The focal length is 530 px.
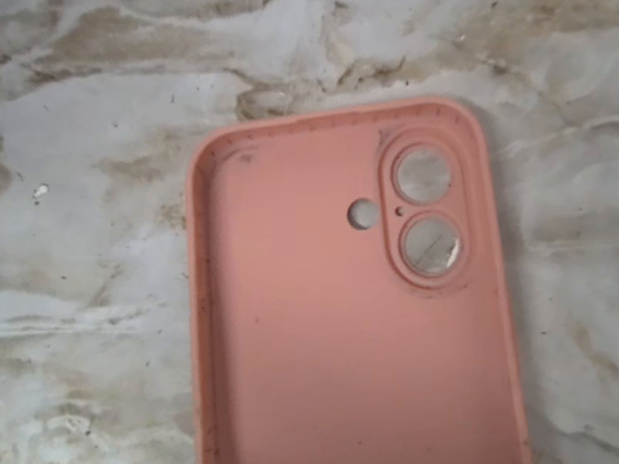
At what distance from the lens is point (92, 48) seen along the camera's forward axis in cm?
16.2

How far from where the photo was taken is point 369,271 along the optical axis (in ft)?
0.437

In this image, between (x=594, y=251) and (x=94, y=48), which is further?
(x=94, y=48)

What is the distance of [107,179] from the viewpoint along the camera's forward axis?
5.91 inches

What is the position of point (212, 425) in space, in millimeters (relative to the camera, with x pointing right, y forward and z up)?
(-23, 128, -45)

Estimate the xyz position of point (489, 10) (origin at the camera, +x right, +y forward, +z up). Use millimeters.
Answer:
(50, 148, 56)

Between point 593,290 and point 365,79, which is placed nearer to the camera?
point 593,290

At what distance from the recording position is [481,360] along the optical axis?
4.84 inches

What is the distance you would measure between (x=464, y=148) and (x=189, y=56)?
7.9 centimetres

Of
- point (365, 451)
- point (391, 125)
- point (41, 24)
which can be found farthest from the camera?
point (41, 24)

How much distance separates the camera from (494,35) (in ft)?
0.479

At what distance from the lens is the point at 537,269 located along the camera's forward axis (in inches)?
5.01

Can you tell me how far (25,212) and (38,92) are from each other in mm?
33

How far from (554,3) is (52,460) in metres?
0.172

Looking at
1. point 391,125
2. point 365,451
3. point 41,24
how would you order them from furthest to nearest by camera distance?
point 41,24, point 391,125, point 365,451

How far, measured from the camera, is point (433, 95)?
0.466ft

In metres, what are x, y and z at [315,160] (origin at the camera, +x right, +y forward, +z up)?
(0.002, 0.143, 0.017)

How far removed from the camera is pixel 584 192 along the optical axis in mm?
131

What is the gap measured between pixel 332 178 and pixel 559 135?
0.060 m

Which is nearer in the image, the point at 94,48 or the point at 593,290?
the point at 593,290

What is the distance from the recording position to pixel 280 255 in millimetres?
138

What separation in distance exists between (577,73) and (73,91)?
138 mm

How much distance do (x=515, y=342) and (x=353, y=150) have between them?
0.204ft
